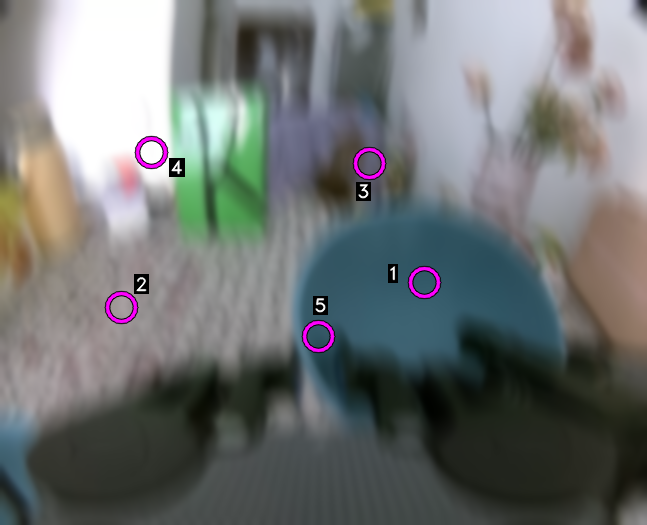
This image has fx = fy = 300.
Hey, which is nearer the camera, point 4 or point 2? Point 2
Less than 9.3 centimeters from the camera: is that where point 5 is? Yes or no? No
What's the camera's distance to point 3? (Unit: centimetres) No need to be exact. Around 119 centimeters
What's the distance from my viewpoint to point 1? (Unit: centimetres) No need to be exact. Around 21 centimeters
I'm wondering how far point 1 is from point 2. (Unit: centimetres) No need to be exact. Around 45 centimeters
